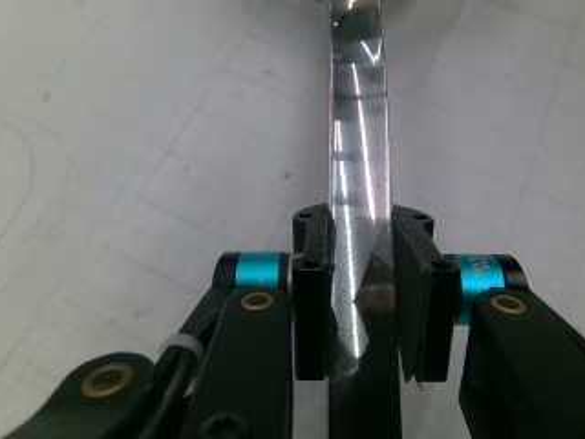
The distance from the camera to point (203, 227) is 13.3 cm.
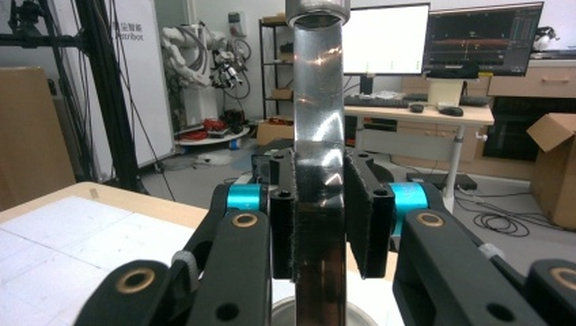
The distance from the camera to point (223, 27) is 314.3 cm.
